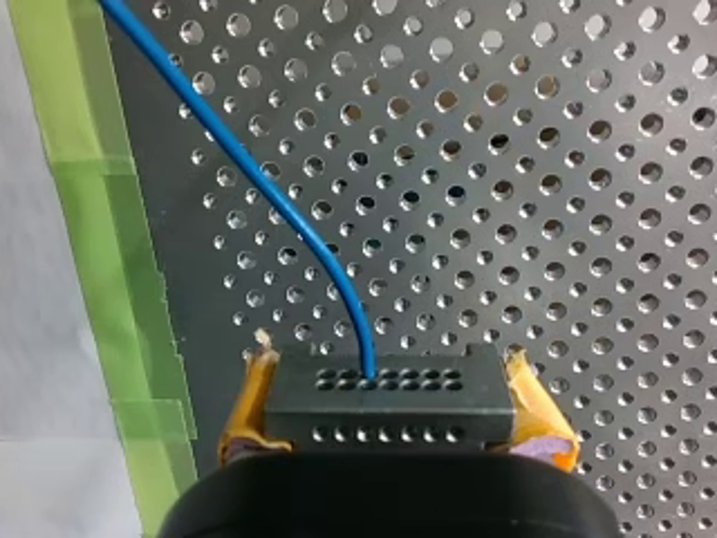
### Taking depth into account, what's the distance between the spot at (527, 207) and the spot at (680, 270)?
7.3 cm.

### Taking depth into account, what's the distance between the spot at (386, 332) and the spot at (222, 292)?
8.1 cm.

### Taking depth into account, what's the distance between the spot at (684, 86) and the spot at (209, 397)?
26.3 cm.

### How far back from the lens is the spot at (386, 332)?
32.6 cm.

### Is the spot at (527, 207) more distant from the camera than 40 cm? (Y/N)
N.

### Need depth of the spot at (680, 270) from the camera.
29.5 cm.

